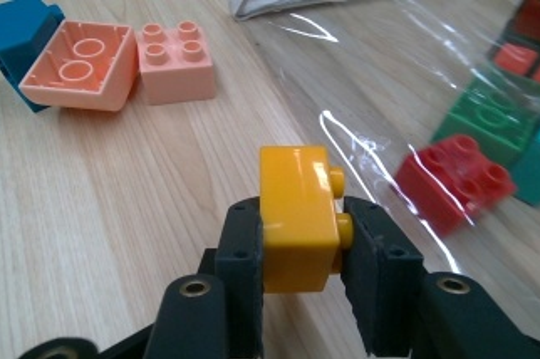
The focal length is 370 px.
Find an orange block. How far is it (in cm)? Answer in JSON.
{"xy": [173, 49], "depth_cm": 16.6}
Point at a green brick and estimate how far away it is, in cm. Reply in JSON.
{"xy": [497, 113], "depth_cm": 15.5}
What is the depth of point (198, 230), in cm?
13.9
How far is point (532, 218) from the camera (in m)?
0.154
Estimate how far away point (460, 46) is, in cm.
21.9
